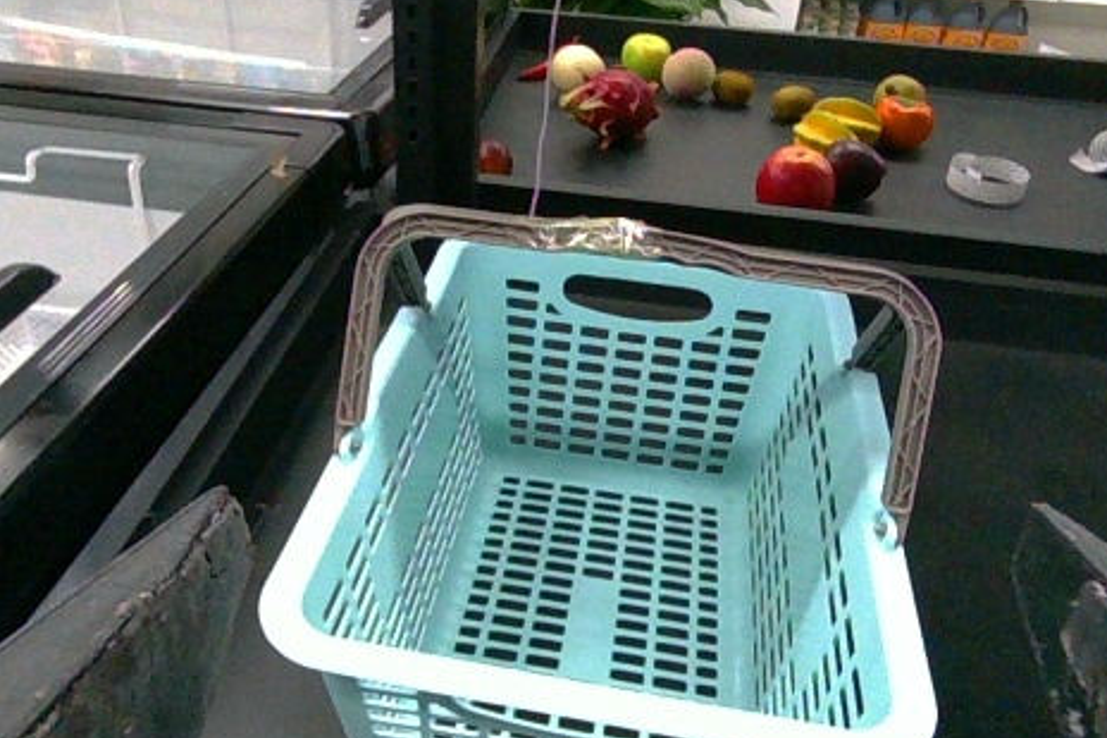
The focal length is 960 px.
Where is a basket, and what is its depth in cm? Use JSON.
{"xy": [588, 581], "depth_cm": 69.6}
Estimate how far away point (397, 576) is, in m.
0.564
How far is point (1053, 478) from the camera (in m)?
0.819
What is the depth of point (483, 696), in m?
0.386
